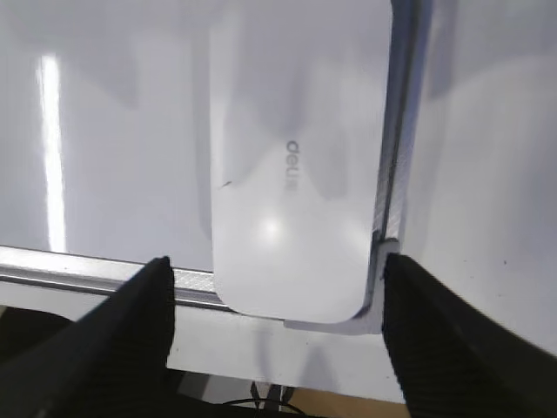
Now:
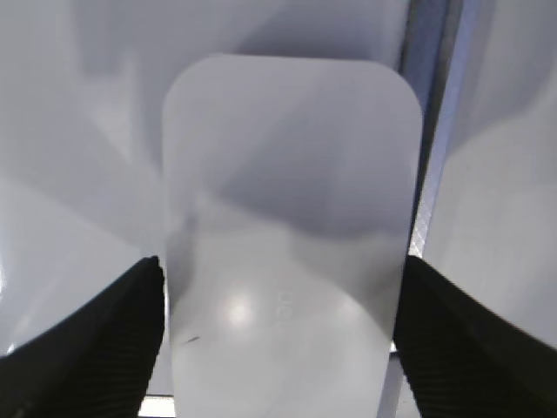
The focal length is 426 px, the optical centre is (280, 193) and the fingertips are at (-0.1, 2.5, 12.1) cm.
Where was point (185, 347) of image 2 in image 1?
[221, 190]
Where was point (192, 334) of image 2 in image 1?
[226, 180]
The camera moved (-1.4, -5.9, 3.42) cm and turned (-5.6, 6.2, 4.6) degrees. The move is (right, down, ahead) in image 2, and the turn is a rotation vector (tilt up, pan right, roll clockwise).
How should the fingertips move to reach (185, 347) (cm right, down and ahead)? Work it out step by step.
Same point in image 1: (221, 190)
Lens distortion: small
Corrected for the turn = (221, 190) rotated by (5.6, -6.2, -4.6) degrees = (171, 154)
Shift in y = 154 - 347 = -193 px
Pixels from centre = 154 - 193 = -39 px
Depth = (focal length * move down - pixels from centre * move ahead) / shift = (426 * (-5.9) - (-39) * 3.42) / (-193) = (-2513.4 - (-133.38)) / (-193) = -2380.02 / (-193) = 12.3 cm
Right of the camera = (x - centre x) * depth / focal length = (185 - 280) * 12.3 / 426 = -2.7 cm
Down from the camera = (y - centre y) * depth / focal length = (347 - 193) * 12.3 / 426 = 4.4 cm
From the fingertips = (right, down, depth) - fingertips = (-2.7, 4.4, 12.3) - (-0.1, 2.5, 12.1) = (-2.6, 1.9, 0.2) cm
If I closed now, would that point be between the fingertips? maybe
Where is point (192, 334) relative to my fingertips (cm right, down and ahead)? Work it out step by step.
Same point in image 1: (226, 180)
Lens distortion: small
Corrected for the turn = (226, 180) rotated by (5.6, -6.2, -4.6) degrees = (175, 144)
Shift in y = 144 - 334 = -190 px
Pixels from centre = 144 - 193 = -49 px
Depth = (focal length * move down - pixels from centre * move ahead) / shift = (426 * (-5.9) - (-49) * 3.42) / (-190) = (-2513.4 - (-167.58)) / (-190) = -2345.82 / (-190) = 12.3 cm
Right of the camera = (x - centre x) * depth / focal length = (192 - 280) * 12.3 / 426 = -2.5 cm
Down from the camera = (y - centre y) * depth / focal length = (334 - 193) * 12.3 / 426 = 4.1 cm
From the fingertips = (right, down, depth) - fingertips = (-2.5, 4.1, 12.3) - (-0.1, 2.5, 12.1) = (-2.4, 1.6, 0.2) cm
If I closed now, would that point be between the fingertips? maybe
